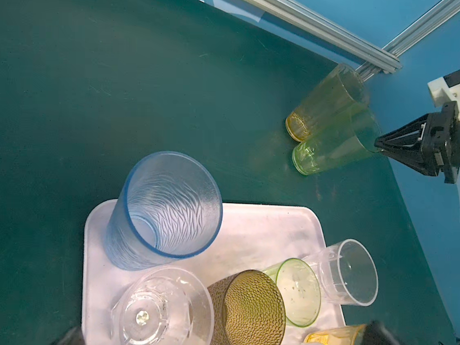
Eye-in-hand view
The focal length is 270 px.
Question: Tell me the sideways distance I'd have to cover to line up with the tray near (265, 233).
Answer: Right 7.0 centimeters.

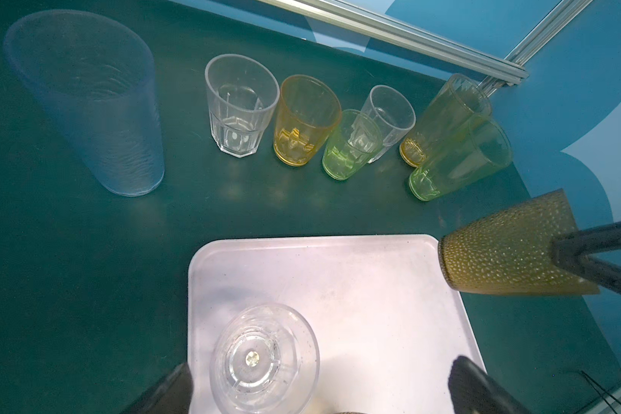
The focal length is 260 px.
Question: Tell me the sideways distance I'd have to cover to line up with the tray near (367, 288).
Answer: Right 6.7 centimeters.

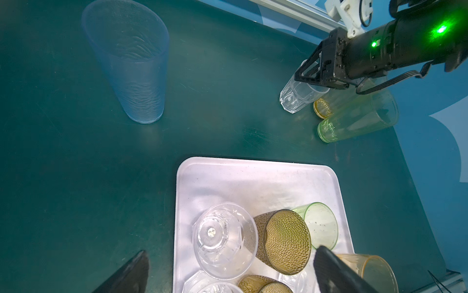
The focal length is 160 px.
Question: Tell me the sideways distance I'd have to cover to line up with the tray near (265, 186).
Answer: Right 7.6 centimeters.

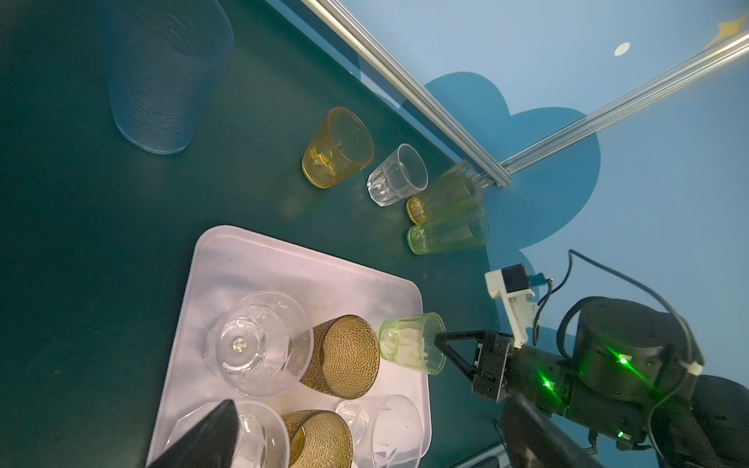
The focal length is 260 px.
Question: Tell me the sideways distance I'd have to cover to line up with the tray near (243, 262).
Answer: Left 14.3 centimeters.

